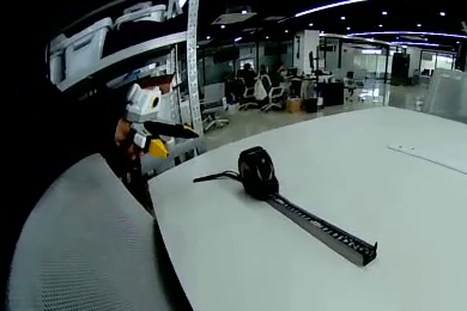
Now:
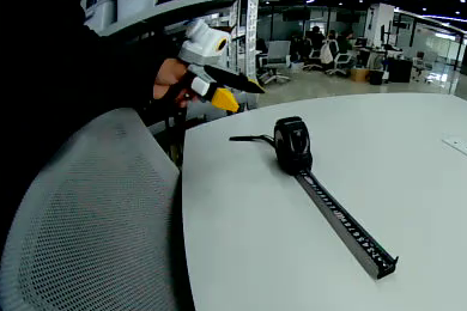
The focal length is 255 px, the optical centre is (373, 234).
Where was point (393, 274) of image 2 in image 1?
[376, 259]
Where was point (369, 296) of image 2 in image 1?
[360, 281]
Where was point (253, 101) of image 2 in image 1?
[201, 146]
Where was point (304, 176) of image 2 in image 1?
[274, 199]
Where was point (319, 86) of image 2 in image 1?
[257, 123]
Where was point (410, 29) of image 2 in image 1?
[336, 50]
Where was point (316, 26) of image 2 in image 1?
[247, 64]
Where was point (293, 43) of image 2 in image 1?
[227, 84]
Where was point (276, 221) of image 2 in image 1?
[259, 240]
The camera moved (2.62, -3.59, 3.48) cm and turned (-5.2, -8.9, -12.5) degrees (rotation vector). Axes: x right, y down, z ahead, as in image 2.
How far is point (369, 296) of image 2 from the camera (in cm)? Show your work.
In image 1: (360, 281)
Lens distortion: small
With the camera's turn undone = (360, 281) rotated by (5.2, 8.9, 12.5) degrees = (392, 258)
Disparity in y = 258 - 296 = -38 px
Pixels from centre = 258 - 234 = 24 px
Depth = (focal length · move down - pixels from centre · move ahead) / disparity = (255 · (-3.59) - 24 · 3.48) / (-38) = (-915.45 - 83.52) / (-38) = -998.97 / (-38) = 26.3 cm
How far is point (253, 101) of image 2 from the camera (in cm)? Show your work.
In image 1: (201, 146)
Lens distortion: too large to triangulate
Depth ≈ 97.9 cm
